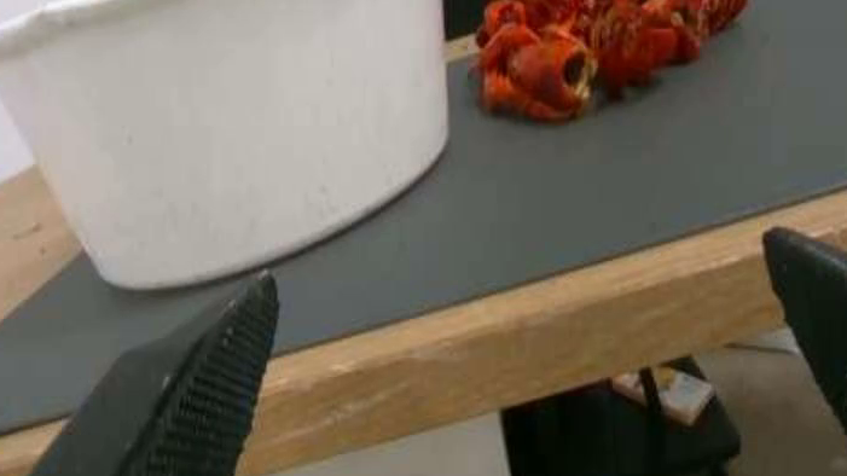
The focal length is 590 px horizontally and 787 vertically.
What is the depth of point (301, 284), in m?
0.22
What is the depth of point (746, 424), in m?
1.25
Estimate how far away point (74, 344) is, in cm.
22.7
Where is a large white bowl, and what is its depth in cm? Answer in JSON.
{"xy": [220, 108], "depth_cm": 21.7}
